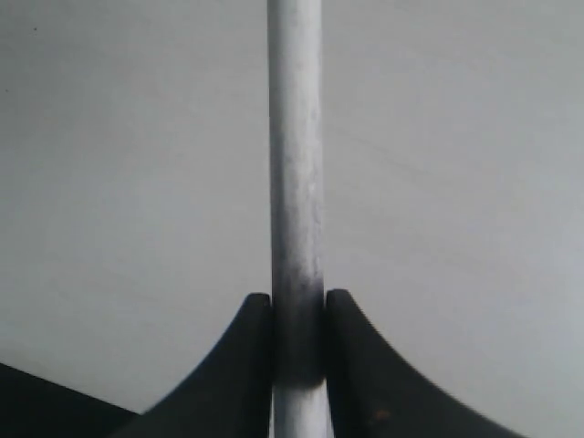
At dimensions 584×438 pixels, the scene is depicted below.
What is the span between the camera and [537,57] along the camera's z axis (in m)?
0.22

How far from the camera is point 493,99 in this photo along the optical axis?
23.0cm

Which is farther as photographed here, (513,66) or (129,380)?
(129,380)

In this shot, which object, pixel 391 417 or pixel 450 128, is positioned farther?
pixel 450 128

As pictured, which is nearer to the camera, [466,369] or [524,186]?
[524,186]

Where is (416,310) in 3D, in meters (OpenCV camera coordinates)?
(0.072, 0.062, 0.257)

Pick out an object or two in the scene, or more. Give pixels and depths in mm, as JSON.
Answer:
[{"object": "shaft", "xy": [297, 164], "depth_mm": 103}]

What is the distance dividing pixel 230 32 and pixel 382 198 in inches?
4.65

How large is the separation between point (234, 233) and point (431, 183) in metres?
0.11

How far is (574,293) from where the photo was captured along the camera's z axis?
0.25m

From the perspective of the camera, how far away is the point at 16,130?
0.824ft

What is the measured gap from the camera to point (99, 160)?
0.825 feet

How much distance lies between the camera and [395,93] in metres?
0.23

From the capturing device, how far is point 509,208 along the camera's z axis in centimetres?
24.1

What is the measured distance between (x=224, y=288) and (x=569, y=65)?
216 millimetres

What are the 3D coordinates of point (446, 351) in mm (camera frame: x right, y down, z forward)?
(90, 87, 261)

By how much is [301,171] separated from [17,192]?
222 millimetres

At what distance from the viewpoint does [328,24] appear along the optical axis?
22.7 centimetres
